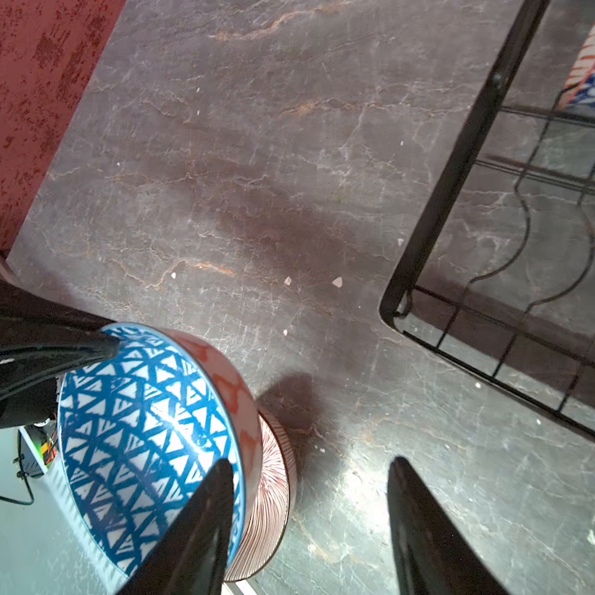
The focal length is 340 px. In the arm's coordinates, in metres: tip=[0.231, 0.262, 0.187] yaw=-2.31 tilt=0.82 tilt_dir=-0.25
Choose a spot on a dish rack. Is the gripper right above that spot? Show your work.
Dish rack: pixel (590, 277)
Going straight down, the gripper lands at: (407, 413)
Offset right in the image ≈ 0.120 m
Offset up in the image ≈ 0.082 m
Image right, in the arm's axes = (cos(yaw), sin(yaw)) = (cos(-2.31), sin(-2.31)) = (-0.674, -0.739)
Image up, in the arm's axes = (-sin(yaw), cos(yaw)) = (0.739, -0.674)
Move = offset right × image right + offset up × image up = 0.120 × (-0.674, -0.739) + 0.082 × (0.739, -0.674) = (-0.020, -0.144) m
Goal = tip + move = (0.231, 0.262) + (-0.020, -0.144) = (0.211, 0.118) m
Length of the move = √((-0.020)² + (-0.144)²) = 0.145 m
Lined up (within 0.02 m)? 0.145 ≥ 0.02, so no
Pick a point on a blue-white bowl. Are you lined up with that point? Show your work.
Blue-white bowl: pixel (147, 430)
Going straight down, the gripper lands at: (407, 413)
Offset right in the image ≈ -0.132 m
Offset up in the image ≈ -0.004 m
Image right, in the arm's axes = (cos(yaw), sin(yaw)) = (cos(-2.31), sin(-2.31)) = (-0.674, -0.739)
Image up, in the arm's axes = (-sin(yaw), cos(yaw)) = (0.739, -0.674)
Move = offset right × image right + offset up × image up = -0.132 × (-0.674, -0.739) + (-0.004) × (0.739, -0.674) = (0.086, 0.100) m
Goal = tip + move = (0.231, 0.262) + (0.086, 0.100) = (0.317, 0.362) m
Length of the move = √(0.086² + 0.100²) = 0.132 m
Lined up (within 0.02 m)? 0.132 ≥ 0.02, so no
